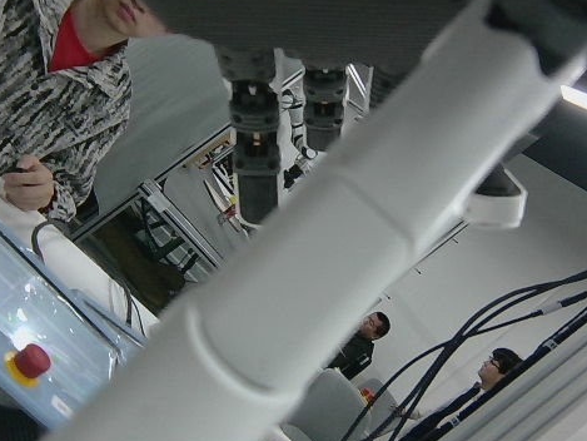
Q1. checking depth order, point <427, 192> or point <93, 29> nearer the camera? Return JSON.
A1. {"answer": "point <427, 192>"}

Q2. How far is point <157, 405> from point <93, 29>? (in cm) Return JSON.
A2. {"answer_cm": 119.4}

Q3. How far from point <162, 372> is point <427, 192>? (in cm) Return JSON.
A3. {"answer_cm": 3.7}

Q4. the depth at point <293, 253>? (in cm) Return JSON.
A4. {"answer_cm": 6.8}

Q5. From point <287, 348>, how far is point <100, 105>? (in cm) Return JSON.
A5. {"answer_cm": 125.8}

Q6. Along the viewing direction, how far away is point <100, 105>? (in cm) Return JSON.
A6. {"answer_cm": 123.1}

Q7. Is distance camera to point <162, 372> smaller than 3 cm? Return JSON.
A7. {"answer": false}

